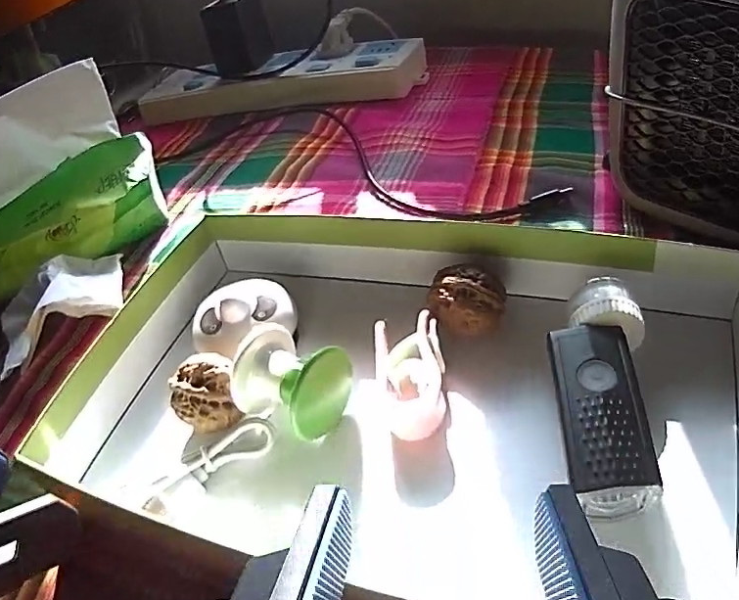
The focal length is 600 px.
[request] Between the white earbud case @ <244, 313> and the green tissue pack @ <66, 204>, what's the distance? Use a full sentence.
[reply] The segment joining the white earbud case @ <244, 313> and the green tissue pack @ <66, 204> has a length of 0.177 m.
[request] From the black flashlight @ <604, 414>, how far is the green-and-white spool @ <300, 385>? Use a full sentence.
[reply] The distance of the black flashlight @ <604, 414> from the green-and-white spool @ <300, 385> is about 0.095 m.
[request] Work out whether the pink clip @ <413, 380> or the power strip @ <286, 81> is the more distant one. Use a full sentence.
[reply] Ranking the pink clip @ <413, 380> and the power strip @ <286, 81> by depth, the farther comes out as the power strip.
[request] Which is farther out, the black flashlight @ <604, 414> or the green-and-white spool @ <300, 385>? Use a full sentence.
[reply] Between the black flashlight @ <604, 414> and the green-and-white spool @ <300, 385>, the object deeper in the scene is the green-and-white spool.
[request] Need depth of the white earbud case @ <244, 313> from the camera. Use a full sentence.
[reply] The white earbud case @ <244, 313> is at a depth of 0.238 m.
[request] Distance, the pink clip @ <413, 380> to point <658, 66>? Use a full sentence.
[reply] In the real scene, the pink clip @ <413, 380> and point <658, 66> are separated by 0.161 m, point to point.
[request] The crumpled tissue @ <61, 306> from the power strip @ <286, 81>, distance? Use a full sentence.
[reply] The distance of the crumpled tissue @ <61, 306> from the power strip @ <286, 81> is about 0.258 m.
